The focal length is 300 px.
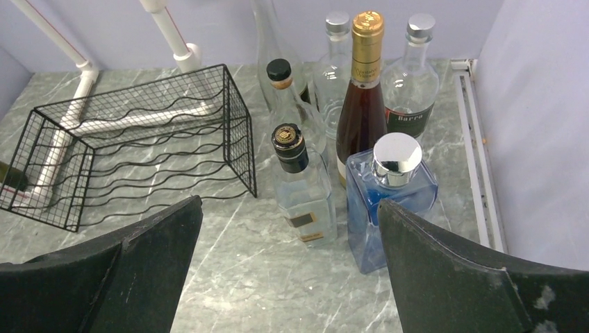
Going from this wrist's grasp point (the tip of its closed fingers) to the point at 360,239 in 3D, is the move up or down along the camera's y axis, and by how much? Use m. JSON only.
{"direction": "down", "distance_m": 0.065}

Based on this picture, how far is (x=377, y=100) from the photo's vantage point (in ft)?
1.13

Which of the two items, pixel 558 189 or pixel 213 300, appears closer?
pixel 558 189

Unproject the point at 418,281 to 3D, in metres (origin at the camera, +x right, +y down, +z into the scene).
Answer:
(0.038, 0.037, 0.095)

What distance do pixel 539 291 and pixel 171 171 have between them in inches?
25.24

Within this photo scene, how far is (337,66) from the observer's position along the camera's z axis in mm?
467

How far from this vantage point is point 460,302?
7.1 centimetres

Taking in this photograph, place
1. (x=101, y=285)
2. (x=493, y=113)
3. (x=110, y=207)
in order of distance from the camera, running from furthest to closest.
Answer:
(x=110, y=207) → (x=493, y=113) → (x=101, y=285)

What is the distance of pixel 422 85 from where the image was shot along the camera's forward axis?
44.8cm

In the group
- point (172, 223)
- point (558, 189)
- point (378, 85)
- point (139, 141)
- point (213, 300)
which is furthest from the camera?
point (139, 141)

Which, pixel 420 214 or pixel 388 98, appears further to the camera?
pixel 388 98

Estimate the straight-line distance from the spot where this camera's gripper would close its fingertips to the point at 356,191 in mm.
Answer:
120

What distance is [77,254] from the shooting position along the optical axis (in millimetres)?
76

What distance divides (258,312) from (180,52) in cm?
44.2

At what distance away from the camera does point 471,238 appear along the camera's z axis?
1.539ft

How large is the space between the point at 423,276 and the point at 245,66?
71.7 centimetres

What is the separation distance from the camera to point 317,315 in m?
0.45

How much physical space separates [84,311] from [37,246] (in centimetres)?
69.8

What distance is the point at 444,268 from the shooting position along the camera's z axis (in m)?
0.08

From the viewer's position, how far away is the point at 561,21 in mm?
383

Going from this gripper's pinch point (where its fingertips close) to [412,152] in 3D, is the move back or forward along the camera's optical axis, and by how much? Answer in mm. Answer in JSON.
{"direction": "forward", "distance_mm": 63}

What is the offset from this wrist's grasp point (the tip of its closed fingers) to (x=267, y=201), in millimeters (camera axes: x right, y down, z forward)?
(-54, 48, 403)

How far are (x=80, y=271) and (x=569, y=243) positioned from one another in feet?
1.55

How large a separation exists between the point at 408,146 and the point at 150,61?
76.7 centimetres

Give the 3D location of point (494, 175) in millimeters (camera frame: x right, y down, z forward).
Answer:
(350, 19, 539)

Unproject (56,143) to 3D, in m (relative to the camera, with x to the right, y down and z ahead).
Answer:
(-0.543, -0.047, 0.664)
